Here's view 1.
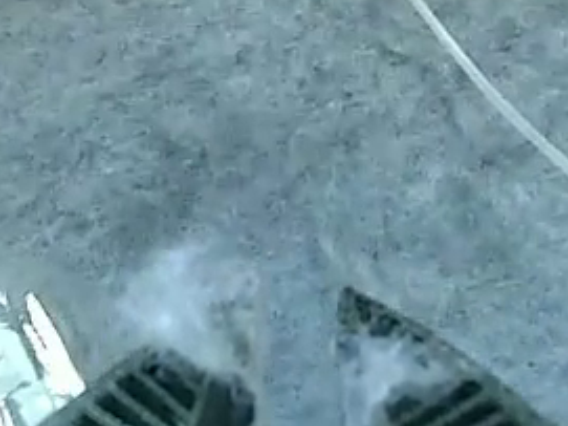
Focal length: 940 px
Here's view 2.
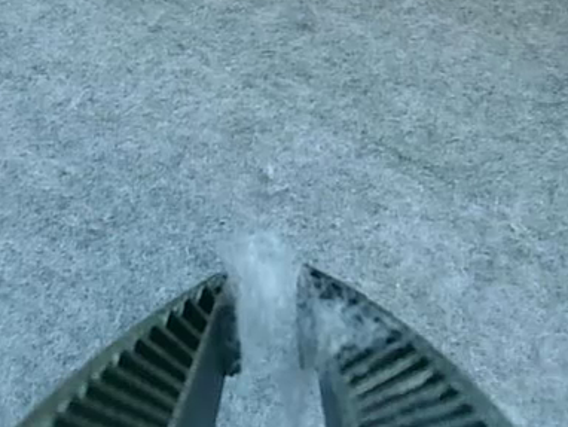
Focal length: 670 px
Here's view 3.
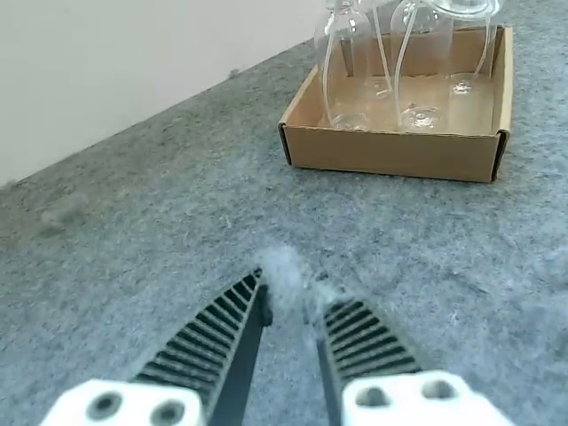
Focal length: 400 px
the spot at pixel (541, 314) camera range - 202 millimetres
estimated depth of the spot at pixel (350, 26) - 287 millimetres
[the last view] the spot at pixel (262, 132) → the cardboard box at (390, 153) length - 142 millimetres
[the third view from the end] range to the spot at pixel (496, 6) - 273 millimetres
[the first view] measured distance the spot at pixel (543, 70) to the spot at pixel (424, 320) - 83 millimetres
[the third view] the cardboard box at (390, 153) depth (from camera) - 281 millimetres
